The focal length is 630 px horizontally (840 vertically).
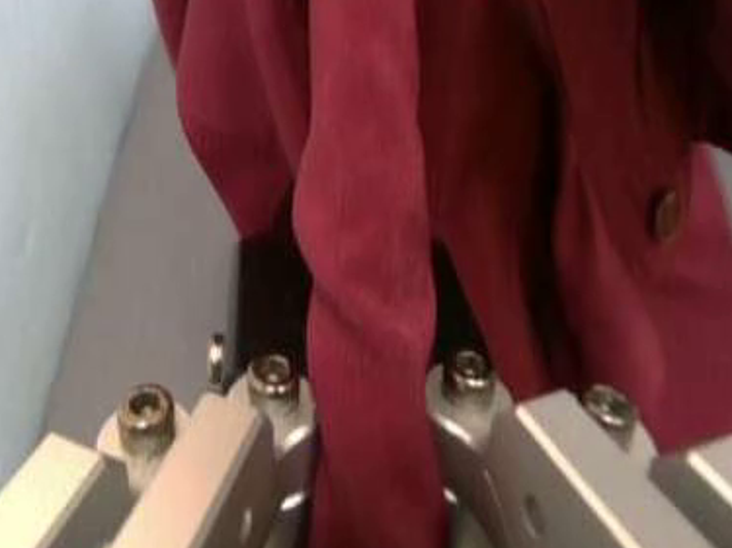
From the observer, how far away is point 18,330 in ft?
1.732

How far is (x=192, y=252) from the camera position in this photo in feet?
1.959

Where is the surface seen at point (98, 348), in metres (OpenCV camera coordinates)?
(-0.253, 0.053, 0.572)

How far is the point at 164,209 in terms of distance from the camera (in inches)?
24.68

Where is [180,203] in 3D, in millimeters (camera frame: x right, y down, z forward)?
(-189, -53, 626)

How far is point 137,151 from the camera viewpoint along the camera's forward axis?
668 mm

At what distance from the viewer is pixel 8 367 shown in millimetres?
516

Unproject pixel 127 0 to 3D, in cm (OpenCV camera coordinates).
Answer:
(-27.8, -24.0, 69.9)

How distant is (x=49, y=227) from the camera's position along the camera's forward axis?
0.569 meters

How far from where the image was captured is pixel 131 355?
22.09 inches

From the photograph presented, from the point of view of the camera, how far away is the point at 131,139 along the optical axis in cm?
67.8

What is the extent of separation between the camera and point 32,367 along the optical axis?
54.2 centimetres
